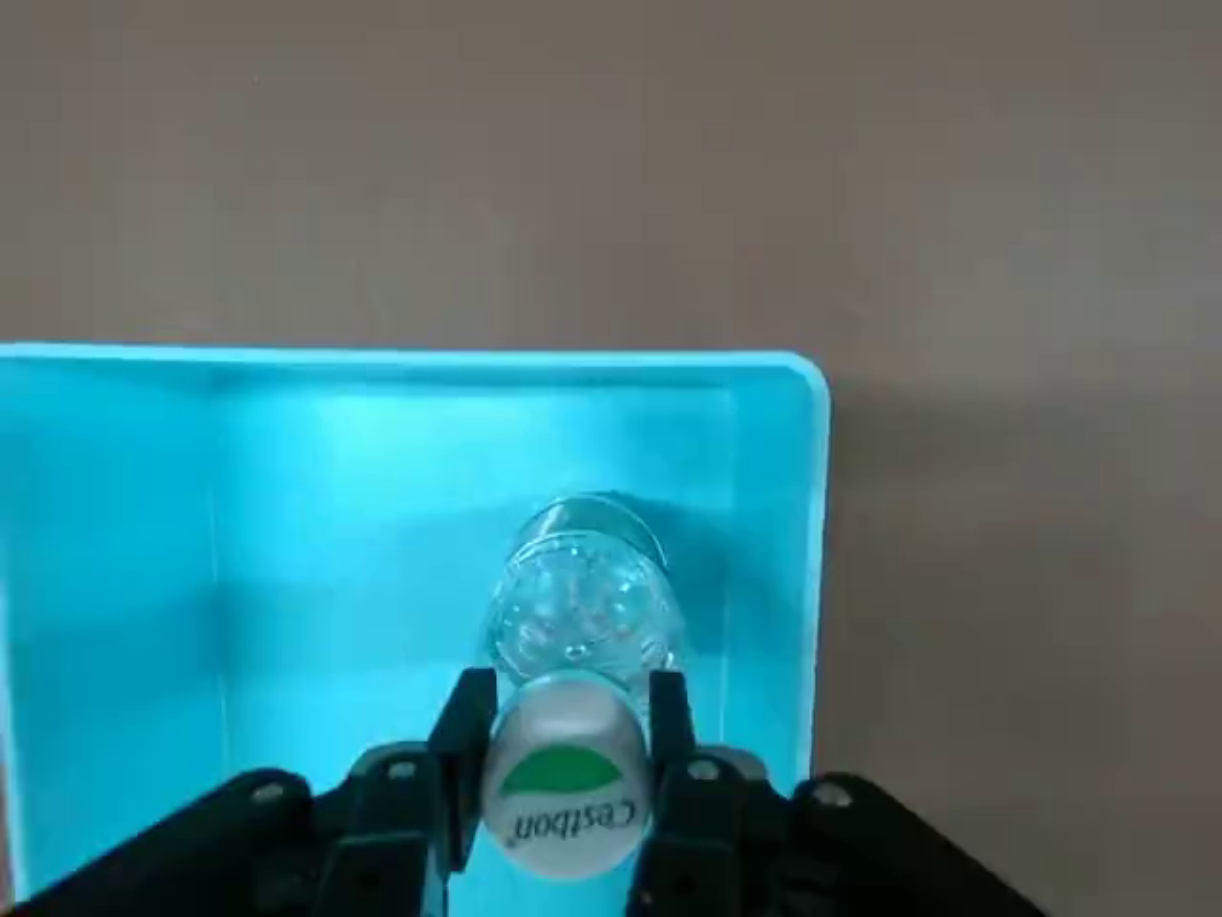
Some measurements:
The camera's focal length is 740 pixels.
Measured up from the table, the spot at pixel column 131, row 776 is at 0.056 metres.
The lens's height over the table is 0.305 metres.
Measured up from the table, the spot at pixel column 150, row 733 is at 0.045 metres.
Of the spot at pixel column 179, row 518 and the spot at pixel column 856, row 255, the spot at pixel column 179, row 518 is higher.
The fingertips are 0.156 metres off the table.
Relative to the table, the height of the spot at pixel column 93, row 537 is 0.063 metres.
